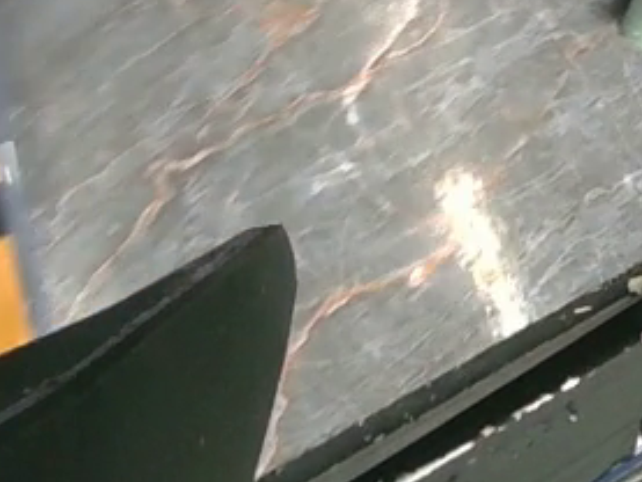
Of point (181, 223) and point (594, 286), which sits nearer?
point (181, 223)

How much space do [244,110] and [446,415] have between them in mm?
138

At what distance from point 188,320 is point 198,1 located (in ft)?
0.43

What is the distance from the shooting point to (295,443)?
1.049ft

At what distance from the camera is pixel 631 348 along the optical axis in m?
0.35

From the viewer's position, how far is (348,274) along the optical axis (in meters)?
0.29

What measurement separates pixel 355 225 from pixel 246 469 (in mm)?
149

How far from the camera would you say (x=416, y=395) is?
1.074ft

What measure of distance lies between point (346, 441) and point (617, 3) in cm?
15.8

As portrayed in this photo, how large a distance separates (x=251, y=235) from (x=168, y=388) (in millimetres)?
38

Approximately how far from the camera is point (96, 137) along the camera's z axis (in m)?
0.24

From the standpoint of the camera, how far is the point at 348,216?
10.96 inches

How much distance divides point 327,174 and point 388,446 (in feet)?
0.36

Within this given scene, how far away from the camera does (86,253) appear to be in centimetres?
26.0

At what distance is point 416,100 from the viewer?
0.26m

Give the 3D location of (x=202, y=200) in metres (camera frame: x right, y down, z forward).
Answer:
(-0.027, -0.011, 0.261)

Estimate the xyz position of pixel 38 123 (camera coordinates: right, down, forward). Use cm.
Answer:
(-5.9, -2.6, 23.7)

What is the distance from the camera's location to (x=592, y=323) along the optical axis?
1.116ft

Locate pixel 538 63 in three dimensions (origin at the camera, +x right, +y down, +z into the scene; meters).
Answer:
(0.059, -0.048, 0.270)
